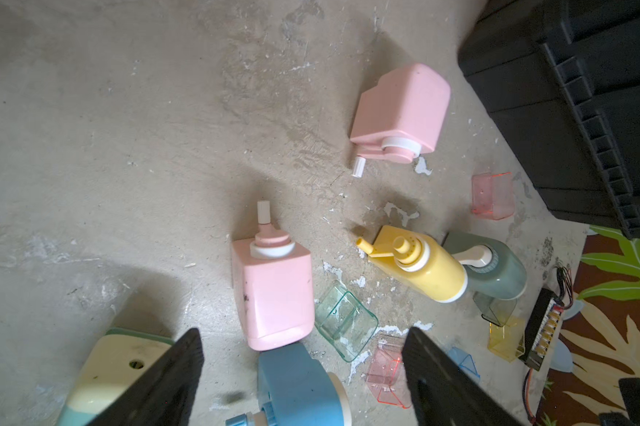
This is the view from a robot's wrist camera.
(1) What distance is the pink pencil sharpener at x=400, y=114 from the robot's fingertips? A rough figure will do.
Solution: 185 millimeters
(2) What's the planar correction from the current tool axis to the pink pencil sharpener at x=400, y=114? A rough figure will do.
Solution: 80 millimeters right; 57 millimeters up
